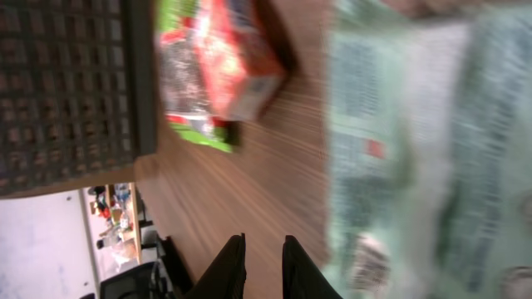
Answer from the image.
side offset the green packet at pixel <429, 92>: Right by 0.056 m
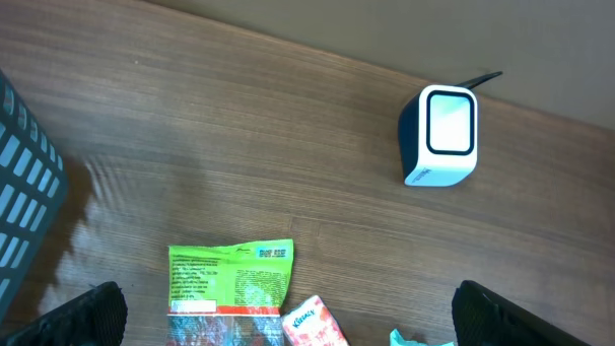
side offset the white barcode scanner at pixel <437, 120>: Right by 0.194 m
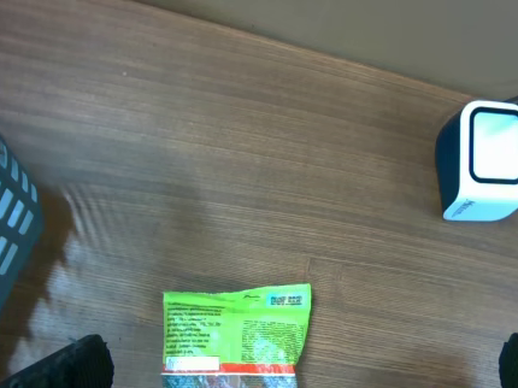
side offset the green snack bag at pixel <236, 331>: Left by 0.064 m
